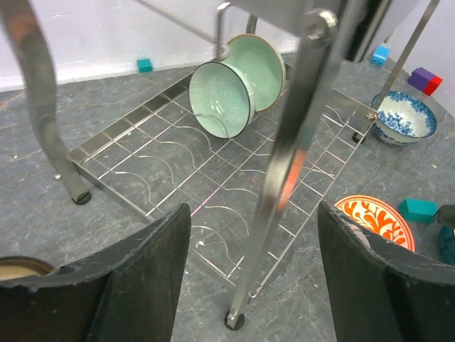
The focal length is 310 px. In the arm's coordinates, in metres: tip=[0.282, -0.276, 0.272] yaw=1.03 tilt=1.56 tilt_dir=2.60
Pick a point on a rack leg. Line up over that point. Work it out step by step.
Rack leg: pixel (29, 38)
Where the gripper would land: (220, 329)
Gap right in the picture ≈ -0.147 m
Gap up in the picture ≈ 0.113 m
Picture right, in the arm's axes = (cos(yaw), sin(yaw)) = (cos(1.03), sin(1.03)) = (0.515, 0.857)
Picture up, in the arm's axes = (-sin(yaw), cos(yaw)) = (-0.857, 0.515)
Move = gap right × picture right + gap up × picture up = -0.147 × (0.515, 0.857) + 0.113 × (-0.857, 0.515) = (-0.173, -0.068) m
New position = tip + move = (0.282, -0.276) + (-0.173, -0.068) = (0.109, -0.344) m
Length of the move = √((-0.173)² + (-0.068)²) = 0.186 m
Already lined up (within 0.02 m)? 0.186 ≥ 0.02, so no
